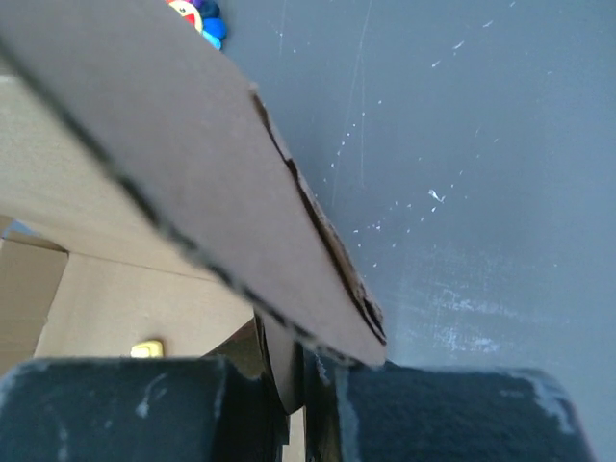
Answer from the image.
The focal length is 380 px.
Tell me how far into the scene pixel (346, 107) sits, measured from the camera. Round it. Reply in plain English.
The distance between the lens and pixel (346, 107) is 12 inches.
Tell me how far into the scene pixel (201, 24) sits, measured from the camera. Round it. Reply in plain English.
The distance between the lens and pixel (201, 24) is 13 inches.
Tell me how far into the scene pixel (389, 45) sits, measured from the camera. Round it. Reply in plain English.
The distance between the lens and pixel (389, 45) is 12 inches.
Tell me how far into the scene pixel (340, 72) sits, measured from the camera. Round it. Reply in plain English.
The distance between the lens and pixel (340, 72) is 12 inches.
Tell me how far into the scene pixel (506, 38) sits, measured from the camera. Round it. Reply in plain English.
The distance between the lens and pixel (506, 38) is 11 inches.
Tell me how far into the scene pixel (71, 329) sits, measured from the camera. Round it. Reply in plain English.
The distance between the lens and pixel (71, 329) is 13 inches.
